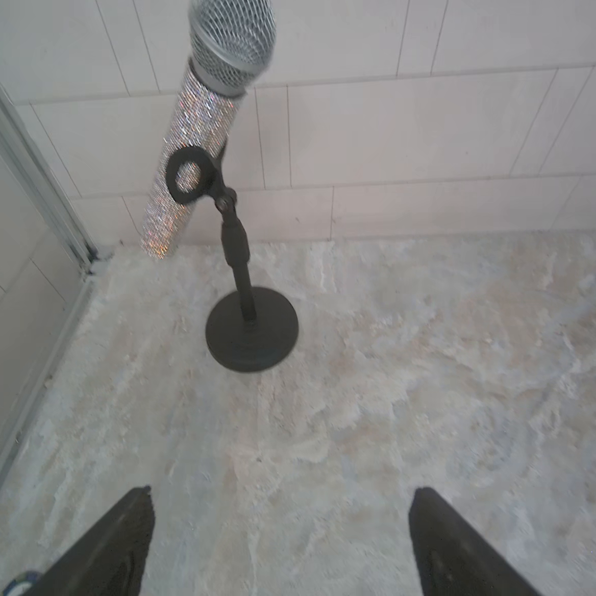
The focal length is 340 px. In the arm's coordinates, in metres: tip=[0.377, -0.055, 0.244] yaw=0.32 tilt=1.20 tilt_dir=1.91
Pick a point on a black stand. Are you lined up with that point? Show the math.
Black stand: pixel (251, 330)
Where the gripper would land if lowered straight down: (299, 583)
Gap right in the image ~ -0.048 m
Gap up in the image ~ 0.217 m
Image right, in the arm's axes = (cos(yaw), sin(yaw)) = (cos(0.32), sin(0.32)) = (0.949, 0.315)
Image up, in the arm's axes = (-sin(yaw), cos(yaw)) = (-0.315, 0.949)
Move = gap right * image right + gap up * image up = -0.048 * (0.949, 0.315) + 0.217 * (-0.315, 0.949) = (-0.114, 0.191) m
Target = tip + move = (0.377, -0.055) + (-0.114, 0.191) = (0.263, 0.136) m
Length of the move = sqrt((-0.114)**2 + 0.191**2) = 0.222 m
Lined up (within 0.02 m)? 0.222 >= 0.02, so no
